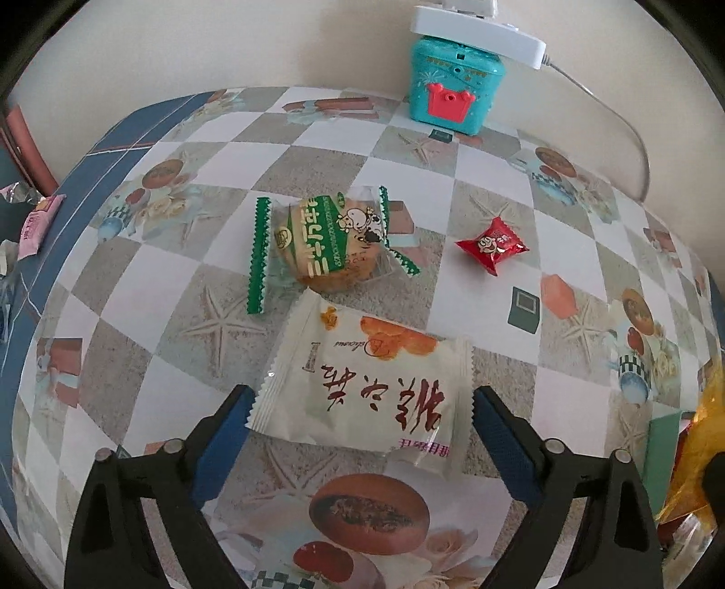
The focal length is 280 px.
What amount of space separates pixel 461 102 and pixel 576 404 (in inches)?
9.82

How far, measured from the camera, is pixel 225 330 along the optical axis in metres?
0.130

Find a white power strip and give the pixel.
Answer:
[480, 33]

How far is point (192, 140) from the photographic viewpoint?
0.685ft

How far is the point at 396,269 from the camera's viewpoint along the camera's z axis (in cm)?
14.7

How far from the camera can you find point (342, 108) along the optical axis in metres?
0.228

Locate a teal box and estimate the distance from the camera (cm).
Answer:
(447, 89), 17.5 cm

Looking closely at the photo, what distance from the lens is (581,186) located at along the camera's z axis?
201 millimetres

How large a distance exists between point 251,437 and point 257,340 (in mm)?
47

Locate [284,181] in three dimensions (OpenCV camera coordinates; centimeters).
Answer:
(-5.4, -9.1, 17.5)

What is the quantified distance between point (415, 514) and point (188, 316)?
0.152 m

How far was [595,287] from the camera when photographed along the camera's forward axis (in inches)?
5.87

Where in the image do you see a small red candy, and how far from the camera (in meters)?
[491, 244], 0.136 meters

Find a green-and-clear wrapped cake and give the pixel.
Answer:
(316, 244)

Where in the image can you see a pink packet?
(38, 224)

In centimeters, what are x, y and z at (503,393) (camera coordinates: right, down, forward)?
(7.0, 4.1, 12.1)

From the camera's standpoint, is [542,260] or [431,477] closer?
[431,477]

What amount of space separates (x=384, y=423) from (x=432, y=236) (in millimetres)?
111

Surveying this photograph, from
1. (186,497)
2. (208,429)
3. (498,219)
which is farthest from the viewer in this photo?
(498,219)

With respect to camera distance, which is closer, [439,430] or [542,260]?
[439,430]

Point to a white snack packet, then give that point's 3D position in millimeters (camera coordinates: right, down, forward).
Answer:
(367, 385), at (2, 28, 102)

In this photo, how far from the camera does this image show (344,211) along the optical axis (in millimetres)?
135

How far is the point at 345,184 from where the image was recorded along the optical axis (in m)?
0.175
